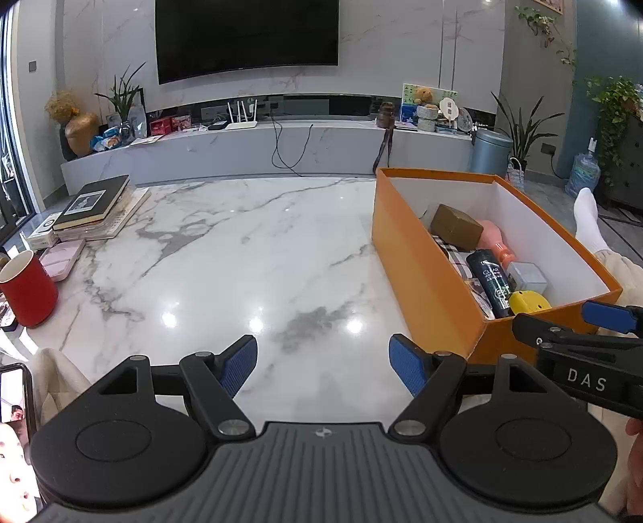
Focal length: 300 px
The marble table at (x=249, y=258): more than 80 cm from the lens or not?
no
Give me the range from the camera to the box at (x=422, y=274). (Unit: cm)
The camera is 27.7 cm from the box at (x=422, y=274).
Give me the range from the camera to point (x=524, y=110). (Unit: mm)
That's 1686 mm.
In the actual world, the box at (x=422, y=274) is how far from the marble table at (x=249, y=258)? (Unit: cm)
Around 25.5 cm, point to point.
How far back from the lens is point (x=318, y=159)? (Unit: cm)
Maybe 177.6 cm.
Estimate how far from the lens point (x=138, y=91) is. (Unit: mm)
Close to 1603 mm.
